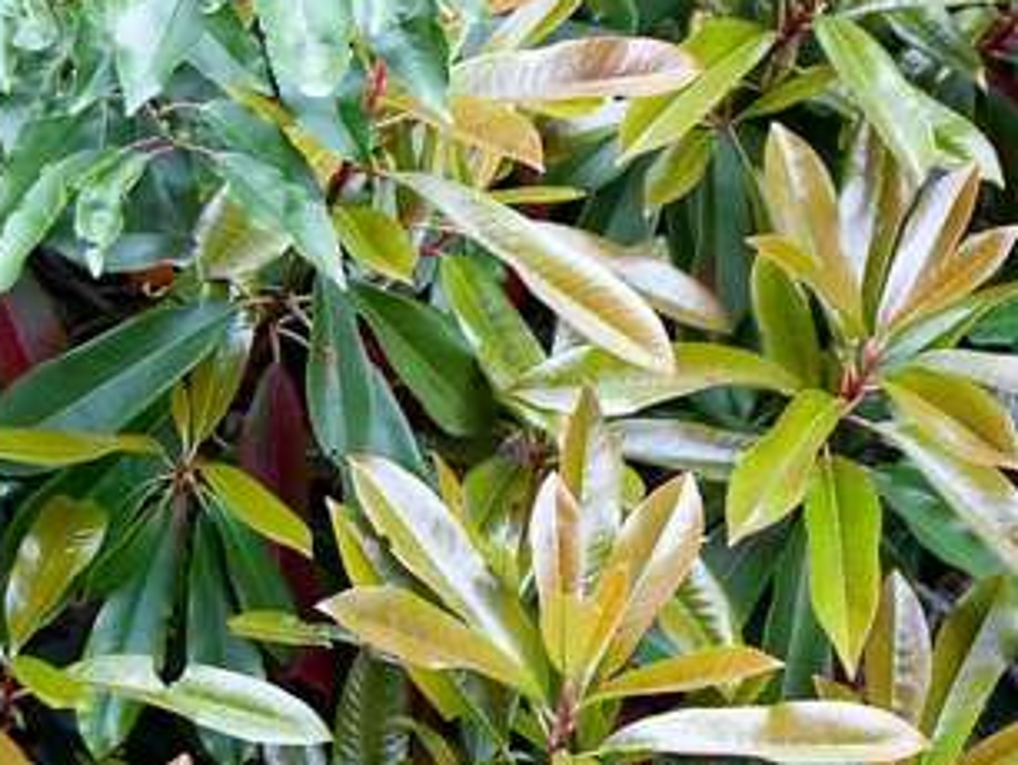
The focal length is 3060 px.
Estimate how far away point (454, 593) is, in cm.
124.0
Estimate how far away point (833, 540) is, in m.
1.316
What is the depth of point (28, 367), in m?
1.340
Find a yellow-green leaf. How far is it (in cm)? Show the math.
Position in the image: (776, 733)
Edges: (603, 743), (923, 740)
Size in the image = sqrt((923 - 603)^2 + (743 - 740)^2) = 320 px
Physical size ≈ 12.9 cm
Distance from the camera = focal length * physical size / size in the image = 3060 * 12.9 / 320 = 123.4 cm
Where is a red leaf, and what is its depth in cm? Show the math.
Position in the image: (281, 470)
Edges: (271, 364), (304, 616)
Size in the image = sqrt((304 - 271)^2 + (616 - 364)^2) = 254 px
Physical size ≈ 11.4 cm
Distance from the camera = focal length * physical size / size in the image = 3060 * 11.4 / 254 = 137.3 cm
